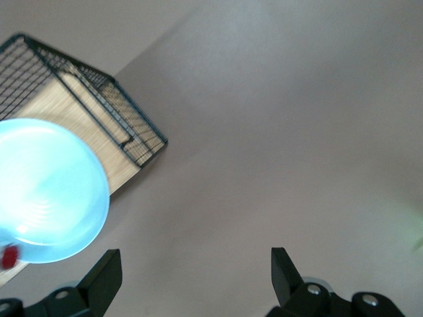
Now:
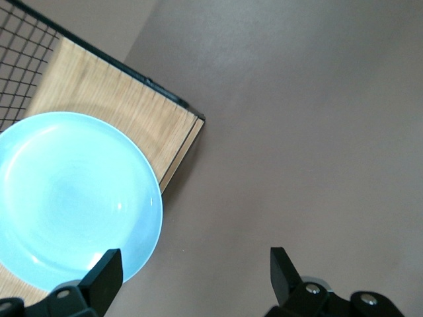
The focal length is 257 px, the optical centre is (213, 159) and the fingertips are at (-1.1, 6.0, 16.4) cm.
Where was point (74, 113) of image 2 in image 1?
[58, 126]
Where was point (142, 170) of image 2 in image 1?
[100, 182]
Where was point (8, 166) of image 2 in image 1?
out of view
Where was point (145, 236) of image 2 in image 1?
[86, 230]
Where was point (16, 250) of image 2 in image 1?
out of view
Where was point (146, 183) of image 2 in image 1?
[100, 193]
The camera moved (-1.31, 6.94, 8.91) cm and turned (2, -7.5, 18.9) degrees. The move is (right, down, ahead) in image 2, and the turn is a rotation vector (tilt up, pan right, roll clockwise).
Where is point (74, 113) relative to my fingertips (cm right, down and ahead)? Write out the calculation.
In image 1: (58, 126)
Lens distortion: small
Corrected for the turn = (58, 126) rotated by (-2, 7.5, -18.9) degrees = (100, 180)
Parallax in y = 180 - 113 = 67 px
Pixels from centre = 180 - 159 = 21 px
Depth = (focal length · move down - pixels from centre · move ahead) / parallax = (257 · 6.94 - 21 · 8.91) / 67 = (1783.58 - 187.11) / 67 = 1596.47 / 67 = 23.8 cm
Right of the camera = (x - centre x) · depth / focal length = (74 - 213) · 23.8 / 257 = -12.9 cm
Down from the camera = (y - centre y) · depth / focal length = (113 - 159) · 23.8 / 257 = -4.3 cm
From the fingertips = (right, down, depth) - fingertips = (-12.9, -4.3, 23.8) - (-1.1, 6.0, 16.4) = (-11.8, -10.3, 7.4) cm
Is that point where the fingertips would close? no
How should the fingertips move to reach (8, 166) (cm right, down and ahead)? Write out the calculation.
In image 1: out of view, so can't triangulate
Depth by eye ≈ 25.0 cm
Right of the camera ≈ -20.2 cm
Down from the camera ≈ 0.6 cm
From the fingertips = (right, down, depth) - fingertips = (-20.2, 0.6, 25.0) - (-1.1, 6.0, 16.4) = (-19.1, -5.4, 8.6) cm
Is that point where the fingertips would close? no
